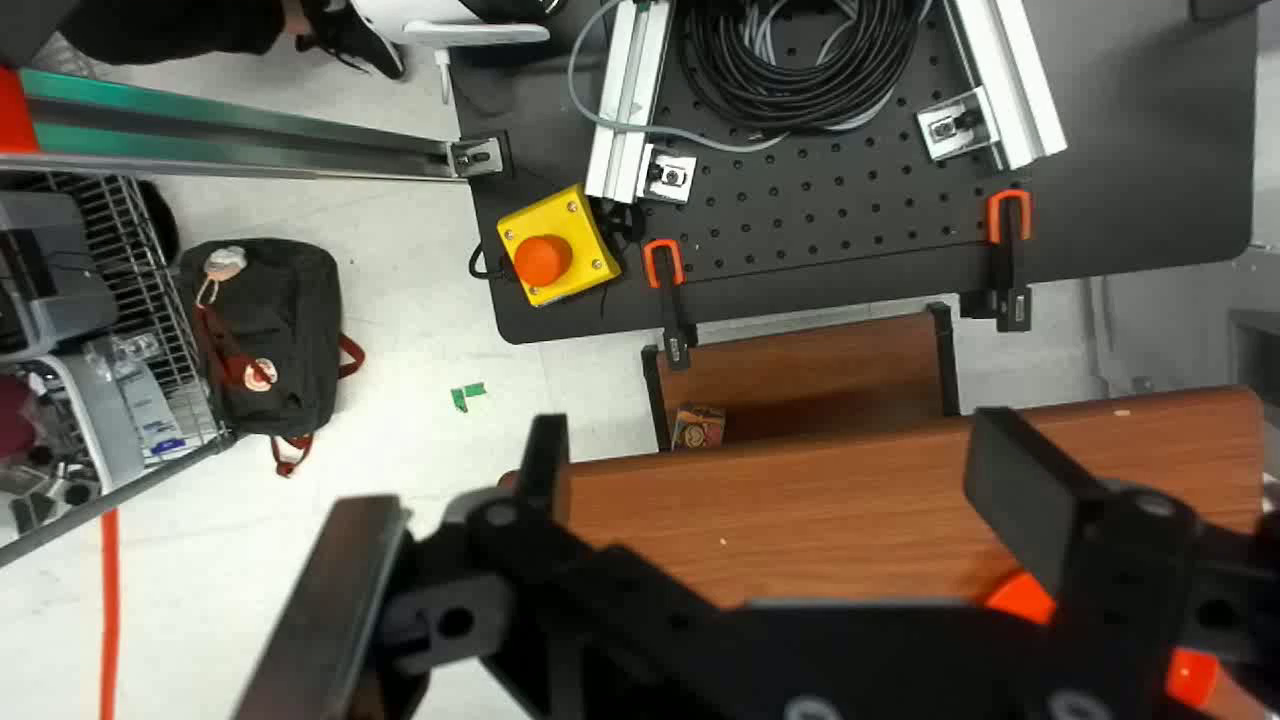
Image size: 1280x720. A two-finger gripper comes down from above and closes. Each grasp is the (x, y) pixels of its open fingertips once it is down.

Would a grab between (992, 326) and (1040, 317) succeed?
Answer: No

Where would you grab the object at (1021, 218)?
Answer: [[984, 264], [1034, 256]]

